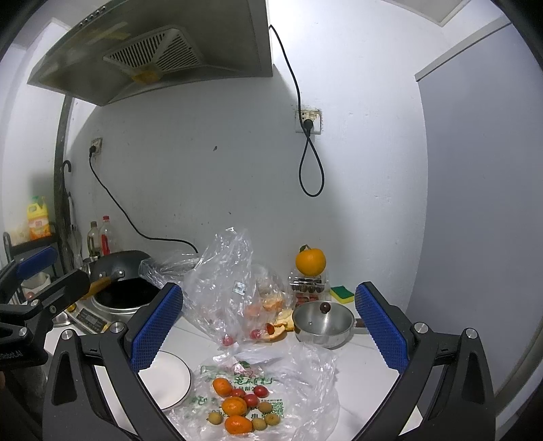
How far is the spot at pixel (157, 155) from where the picture was taken? 28.6 inches
what is distance of the spot at pixel (266, 316) to the camera 20.4 inches
How far is the spot at pixel (374, 180) from where the picture was taken? 27.3 inches
